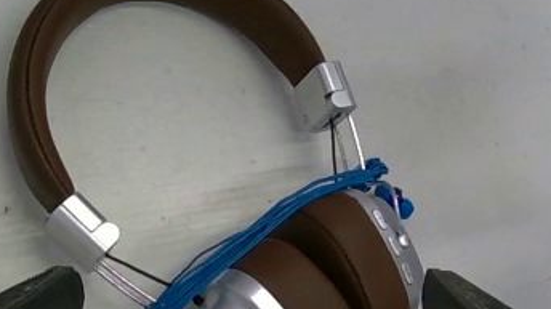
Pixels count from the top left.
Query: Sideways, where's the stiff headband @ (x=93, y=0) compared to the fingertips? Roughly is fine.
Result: From here, 77 millimetres left.
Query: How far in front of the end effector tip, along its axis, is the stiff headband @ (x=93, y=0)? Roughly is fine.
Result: Roughly 174 millimetres.
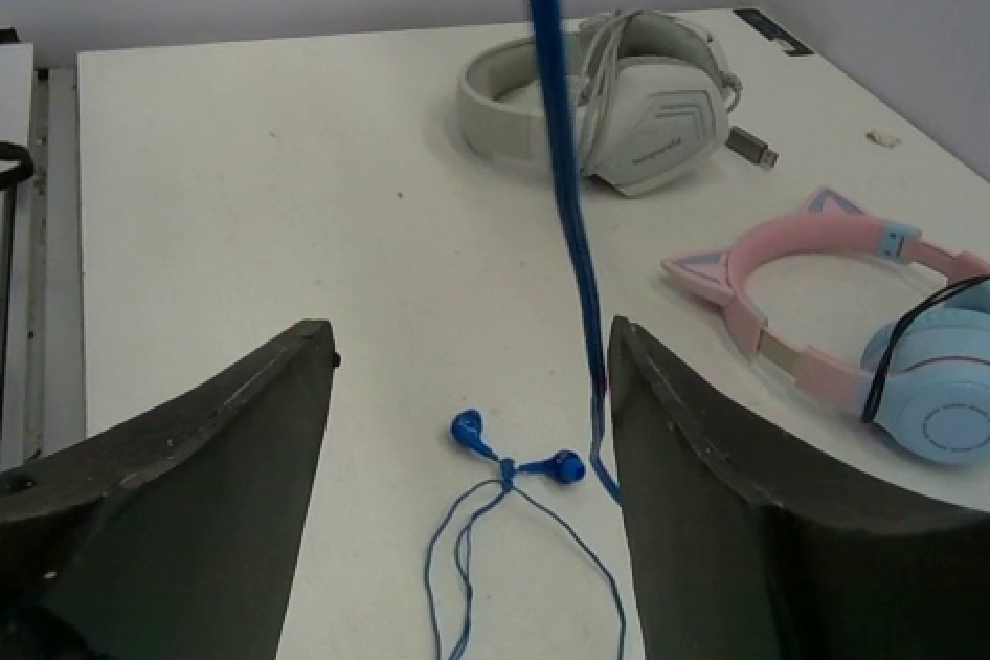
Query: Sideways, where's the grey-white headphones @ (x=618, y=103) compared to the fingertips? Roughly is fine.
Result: From here, 83 millimetres right.
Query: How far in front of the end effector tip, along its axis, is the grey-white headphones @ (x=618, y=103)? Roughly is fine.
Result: Roughly 353 millimetres.
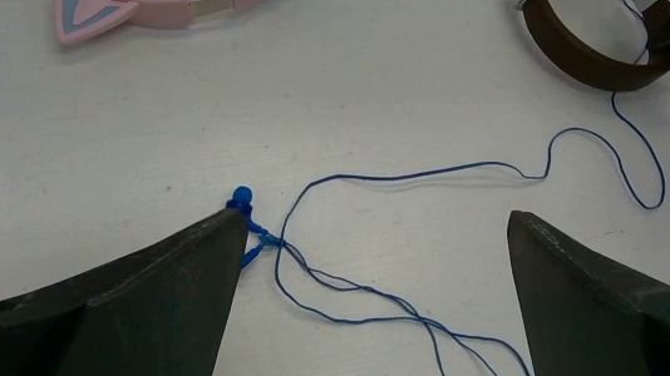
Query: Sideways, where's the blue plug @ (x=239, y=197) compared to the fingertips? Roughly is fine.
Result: From here, 90 millimetres left.
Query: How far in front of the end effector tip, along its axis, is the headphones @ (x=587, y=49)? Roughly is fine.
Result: Roughly 264 millimetres.
